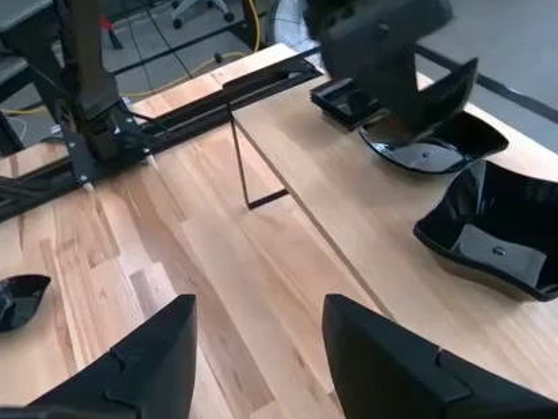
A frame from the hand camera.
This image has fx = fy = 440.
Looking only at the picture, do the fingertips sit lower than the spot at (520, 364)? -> no
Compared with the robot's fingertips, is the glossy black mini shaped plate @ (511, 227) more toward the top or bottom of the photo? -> top
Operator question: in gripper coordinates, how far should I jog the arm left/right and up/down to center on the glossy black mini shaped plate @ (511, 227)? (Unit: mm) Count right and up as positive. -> [187, -45]
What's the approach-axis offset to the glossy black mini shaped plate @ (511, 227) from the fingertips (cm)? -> 18.7
